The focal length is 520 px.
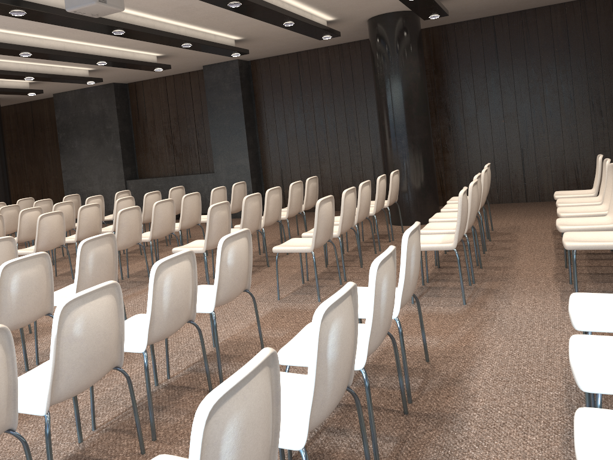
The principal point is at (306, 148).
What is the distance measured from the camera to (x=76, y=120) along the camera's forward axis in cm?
1223

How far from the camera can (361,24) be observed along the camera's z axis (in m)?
8.35

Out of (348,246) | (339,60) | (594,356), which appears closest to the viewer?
(594,356)

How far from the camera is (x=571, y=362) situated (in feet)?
6.71

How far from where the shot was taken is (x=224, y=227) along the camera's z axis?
535cm

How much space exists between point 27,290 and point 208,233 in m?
2.05

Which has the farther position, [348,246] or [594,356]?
[348,246]

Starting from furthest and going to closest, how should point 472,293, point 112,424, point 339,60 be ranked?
point 339,60, point 472,293, point 112,424

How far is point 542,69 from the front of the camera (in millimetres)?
8507

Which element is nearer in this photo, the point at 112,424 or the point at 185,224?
the point at 112,424

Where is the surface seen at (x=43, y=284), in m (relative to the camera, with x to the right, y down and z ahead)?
(-1.72, 0.89, 3.43)

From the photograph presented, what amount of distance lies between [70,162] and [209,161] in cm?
366

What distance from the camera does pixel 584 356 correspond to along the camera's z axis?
2.09 metres

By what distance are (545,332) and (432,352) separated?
2.57 ft

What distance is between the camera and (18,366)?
386 centimetres

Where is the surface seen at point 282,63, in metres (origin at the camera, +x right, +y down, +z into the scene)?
(-0.48, -1.69, 10.40)

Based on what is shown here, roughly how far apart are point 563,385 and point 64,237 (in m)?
5.79

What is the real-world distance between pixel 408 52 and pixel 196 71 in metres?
5.25

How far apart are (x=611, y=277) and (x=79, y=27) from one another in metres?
5.77

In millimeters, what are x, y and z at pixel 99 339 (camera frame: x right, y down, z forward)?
(-907, 835, 2295)

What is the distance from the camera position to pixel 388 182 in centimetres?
795

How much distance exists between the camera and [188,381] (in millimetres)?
3304
